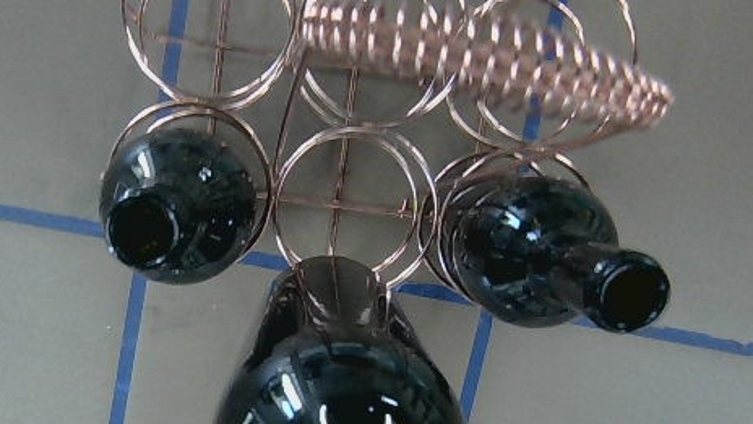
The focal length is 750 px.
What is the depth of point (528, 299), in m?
0.338
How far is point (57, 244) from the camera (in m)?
0.499
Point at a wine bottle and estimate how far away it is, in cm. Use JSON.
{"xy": [177, 195], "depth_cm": 25.6}
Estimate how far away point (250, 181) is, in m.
0.346
